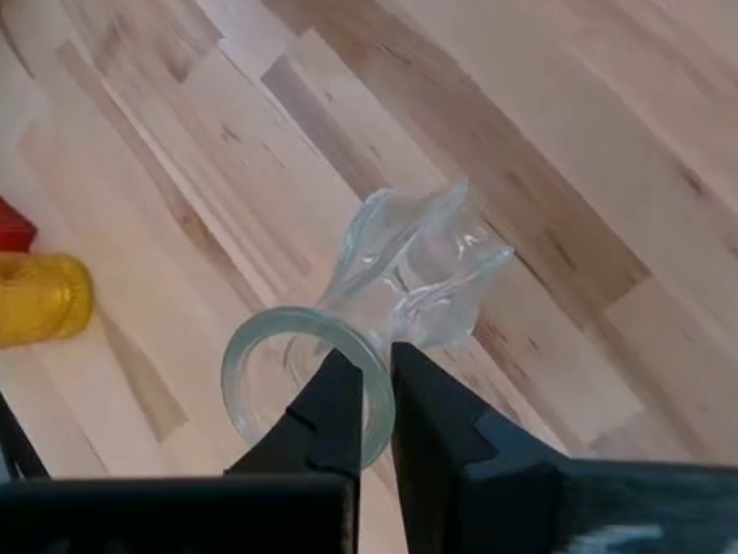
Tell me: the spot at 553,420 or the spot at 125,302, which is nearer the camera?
The spot at 553,420.
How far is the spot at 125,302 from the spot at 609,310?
30.3 cm.
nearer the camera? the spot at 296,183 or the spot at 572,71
The spot at 572,71.
